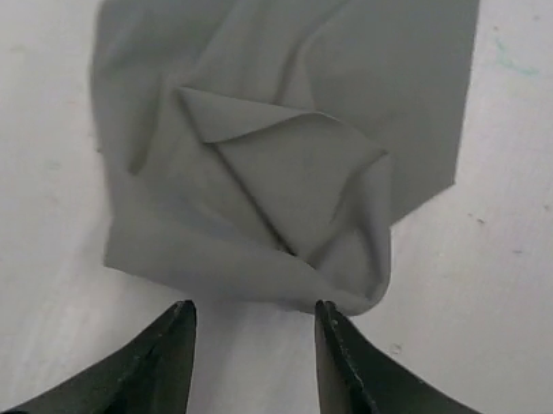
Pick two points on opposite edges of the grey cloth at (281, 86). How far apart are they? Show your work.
Real span ≈ 15.2 cm
Opposite edges: (92, 62), (463, 110)
Span in pixels = sqrt((463 - 92)^2 + (110 - 62)^2) = 374 px
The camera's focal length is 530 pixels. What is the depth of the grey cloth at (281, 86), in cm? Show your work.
Depth = focal length * real span / span in pixels = 530 * 15.2 / 374 = 21.5 cm
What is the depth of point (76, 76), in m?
0.201
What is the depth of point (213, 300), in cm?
20.7
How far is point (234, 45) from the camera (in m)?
0.209
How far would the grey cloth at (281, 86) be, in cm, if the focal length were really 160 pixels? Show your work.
Depth = focal length * real span / span in pixels = 160 * 15.2 / 374 = 6.5 cm
